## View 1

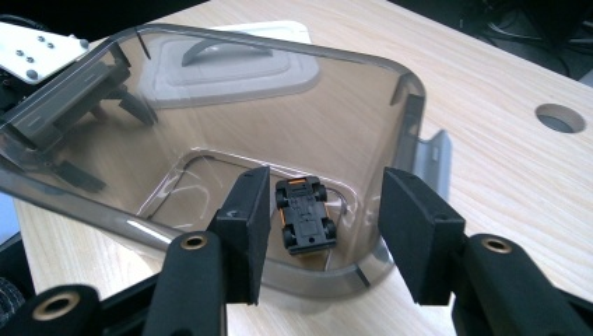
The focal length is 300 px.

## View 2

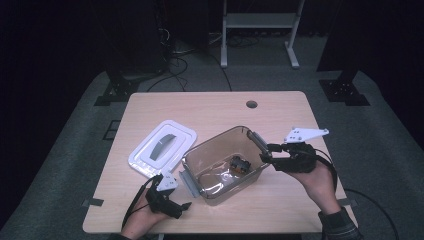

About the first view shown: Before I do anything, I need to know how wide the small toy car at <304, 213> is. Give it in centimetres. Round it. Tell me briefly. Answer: Roughly 3 centimetres.
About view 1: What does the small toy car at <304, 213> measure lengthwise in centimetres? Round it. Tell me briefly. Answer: Probably 6 centimetres.
